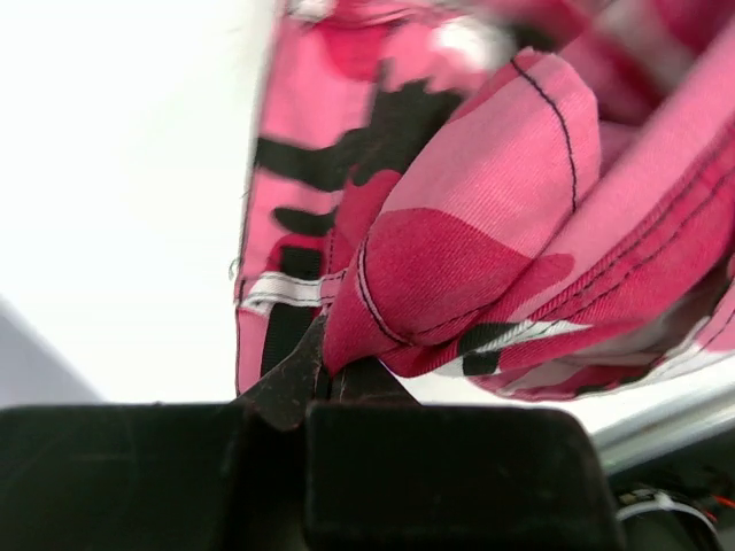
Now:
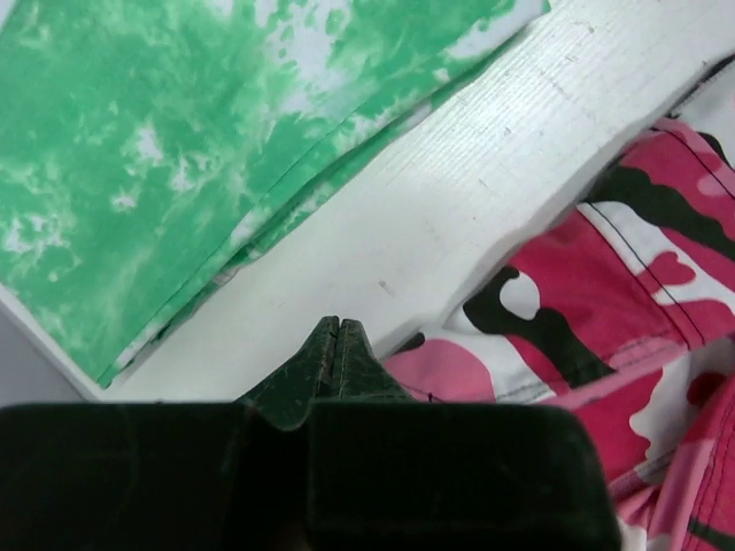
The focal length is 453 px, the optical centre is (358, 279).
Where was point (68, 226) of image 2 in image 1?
out of view
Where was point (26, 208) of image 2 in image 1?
out of view
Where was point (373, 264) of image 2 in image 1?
out of view
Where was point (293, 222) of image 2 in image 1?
out of view
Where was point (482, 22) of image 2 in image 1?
out of view
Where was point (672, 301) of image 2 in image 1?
out of view
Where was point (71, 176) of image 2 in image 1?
out of view
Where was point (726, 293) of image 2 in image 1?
out of view
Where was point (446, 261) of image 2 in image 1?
out of view
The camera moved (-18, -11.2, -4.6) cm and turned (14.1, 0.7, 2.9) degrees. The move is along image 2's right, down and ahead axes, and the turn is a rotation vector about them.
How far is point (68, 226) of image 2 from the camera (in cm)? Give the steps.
Same point in image 1: out of view, so can't triangulate
Depth ~ 26.7 cm
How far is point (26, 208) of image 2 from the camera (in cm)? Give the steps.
Same point in image 1: out of view, so can't triangulate
Depth ~ 26.3 cm
